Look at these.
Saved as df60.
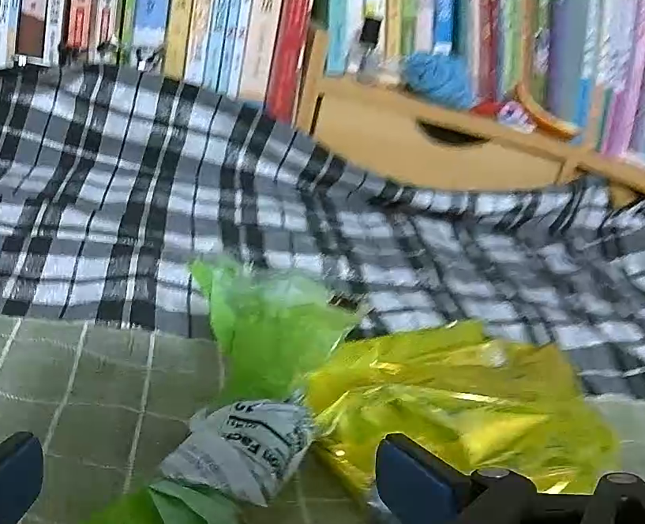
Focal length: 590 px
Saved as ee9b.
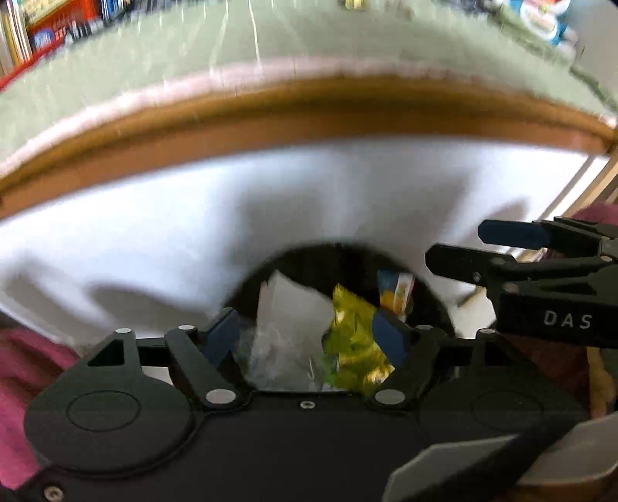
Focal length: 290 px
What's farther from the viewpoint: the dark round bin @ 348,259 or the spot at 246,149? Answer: dark round bin @ 348,259
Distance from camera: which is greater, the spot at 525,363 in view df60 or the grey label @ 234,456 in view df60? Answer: spot at 525,363 in view df60
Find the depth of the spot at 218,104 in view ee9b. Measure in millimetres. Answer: 164
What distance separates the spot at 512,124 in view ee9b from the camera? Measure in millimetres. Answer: 219
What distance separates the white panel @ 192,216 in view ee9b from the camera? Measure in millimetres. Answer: 302
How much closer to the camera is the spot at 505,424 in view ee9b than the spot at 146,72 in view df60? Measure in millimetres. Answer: 361
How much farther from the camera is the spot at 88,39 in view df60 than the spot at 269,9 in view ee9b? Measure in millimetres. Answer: 152
